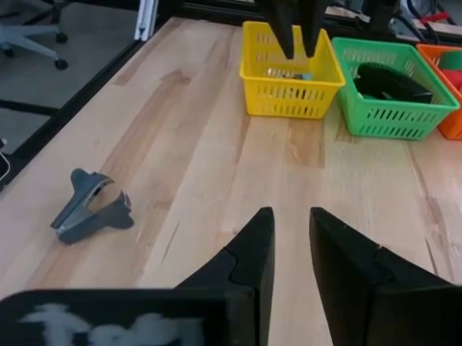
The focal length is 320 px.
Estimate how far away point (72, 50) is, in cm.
206.0
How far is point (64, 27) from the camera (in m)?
2.272
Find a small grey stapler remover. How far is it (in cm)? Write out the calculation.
Location: (76, 222)
Endpoints: (78, 168), (96, 232)
Size in pixels = sqrt((96 - 78)^2 + (232 - 168)^2) = 66 px
Physical size ≈ 5.1 cm
Depth = focal length * physical size / size in pixels = 320 * 5.1 / 66 = 24.7 cm
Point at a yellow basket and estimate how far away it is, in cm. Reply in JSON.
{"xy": [280, 96], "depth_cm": 34.0}
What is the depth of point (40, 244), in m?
0.227
